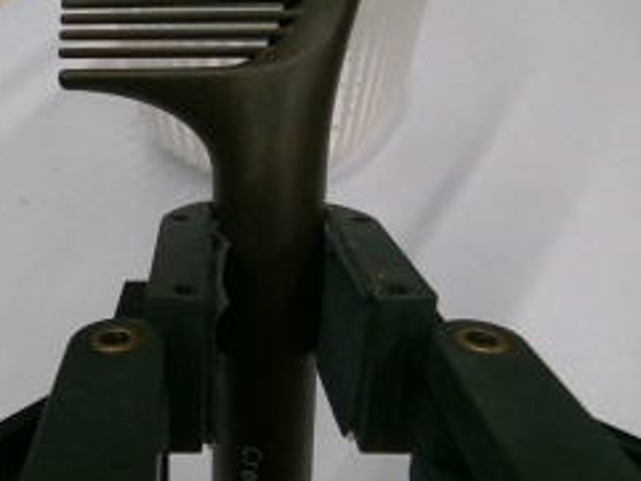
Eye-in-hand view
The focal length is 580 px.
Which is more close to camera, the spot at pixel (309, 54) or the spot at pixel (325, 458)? The spot at pixel (309, 54).
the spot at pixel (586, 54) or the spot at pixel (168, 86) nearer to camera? The spot at pixel (168, 86).
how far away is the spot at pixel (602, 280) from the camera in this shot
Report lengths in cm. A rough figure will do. 23 centimeters.
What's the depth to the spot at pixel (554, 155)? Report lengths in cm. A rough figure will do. 26 centimeters.
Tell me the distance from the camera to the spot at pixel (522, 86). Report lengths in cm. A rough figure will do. 28 centimeters.
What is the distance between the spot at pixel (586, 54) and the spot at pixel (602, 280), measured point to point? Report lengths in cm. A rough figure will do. 13 centimeters.
